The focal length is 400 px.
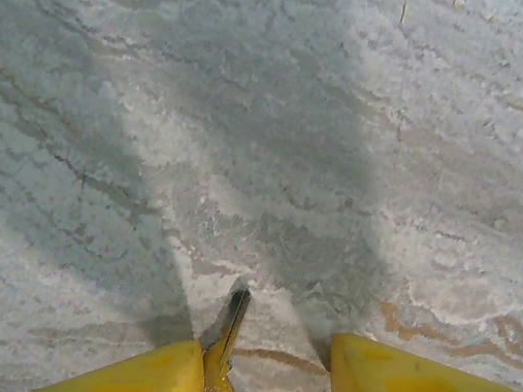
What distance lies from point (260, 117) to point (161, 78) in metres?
0.025

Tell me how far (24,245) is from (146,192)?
34 mm

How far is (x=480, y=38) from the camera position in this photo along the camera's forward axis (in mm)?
90

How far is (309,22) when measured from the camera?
0.092 m

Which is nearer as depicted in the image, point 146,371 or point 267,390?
point 146,371

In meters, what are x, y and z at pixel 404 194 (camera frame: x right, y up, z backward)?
(0.033, 0.000, -0.092)

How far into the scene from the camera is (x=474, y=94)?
0.090 m

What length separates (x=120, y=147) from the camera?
3.77 inches

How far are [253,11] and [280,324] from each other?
0.073 meters

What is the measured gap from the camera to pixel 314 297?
0.308ft

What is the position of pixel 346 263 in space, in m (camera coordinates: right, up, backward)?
(0.020, -0.016, -0.093)

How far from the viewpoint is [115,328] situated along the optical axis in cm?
9.7

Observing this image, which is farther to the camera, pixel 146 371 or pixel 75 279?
pixel 75 279

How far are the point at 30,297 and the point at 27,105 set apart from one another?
4.7 cm

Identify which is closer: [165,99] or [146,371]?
[146,371]

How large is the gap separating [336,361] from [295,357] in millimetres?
13

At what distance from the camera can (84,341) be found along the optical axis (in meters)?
0.098

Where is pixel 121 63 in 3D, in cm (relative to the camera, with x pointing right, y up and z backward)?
(-3.3, 3.1, -9.5)

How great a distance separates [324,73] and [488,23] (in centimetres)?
3.8

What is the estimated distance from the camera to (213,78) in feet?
0.308

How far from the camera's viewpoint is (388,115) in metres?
0.092
